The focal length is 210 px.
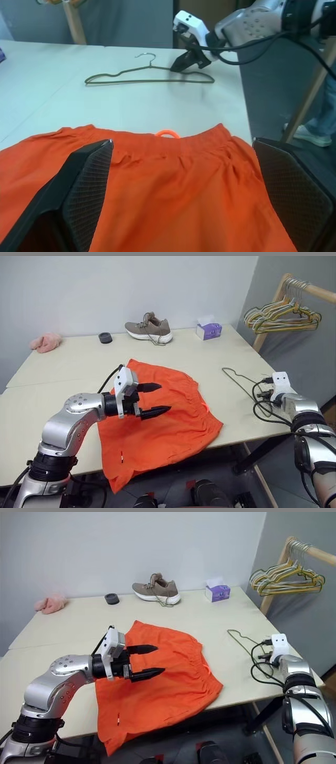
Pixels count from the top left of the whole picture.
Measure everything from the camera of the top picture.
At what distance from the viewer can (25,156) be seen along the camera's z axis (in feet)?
0.888

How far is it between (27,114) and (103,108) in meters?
0.139

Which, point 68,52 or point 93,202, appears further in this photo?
point 68,52

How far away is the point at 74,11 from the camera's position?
0.581 metres

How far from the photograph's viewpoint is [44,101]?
40.7 centimetres

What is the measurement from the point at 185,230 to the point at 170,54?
0.468 meters

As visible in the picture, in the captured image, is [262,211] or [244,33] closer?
[262,211]

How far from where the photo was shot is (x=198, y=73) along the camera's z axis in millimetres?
468

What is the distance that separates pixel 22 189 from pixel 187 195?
0.605 ft

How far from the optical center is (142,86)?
438 millimetres

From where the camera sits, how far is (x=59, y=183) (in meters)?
0.064

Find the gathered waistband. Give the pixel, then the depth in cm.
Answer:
[173, 144], 27.3 cm

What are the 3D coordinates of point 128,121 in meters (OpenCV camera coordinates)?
(-0.068, -0.009, 0.352)

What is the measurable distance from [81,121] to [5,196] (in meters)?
0.159

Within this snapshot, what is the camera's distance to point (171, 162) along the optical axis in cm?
25.2

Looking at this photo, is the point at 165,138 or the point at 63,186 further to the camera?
the point at 165,138

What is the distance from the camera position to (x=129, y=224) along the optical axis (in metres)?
0.197

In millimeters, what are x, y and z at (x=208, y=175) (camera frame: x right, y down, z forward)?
(47, 57, 239)
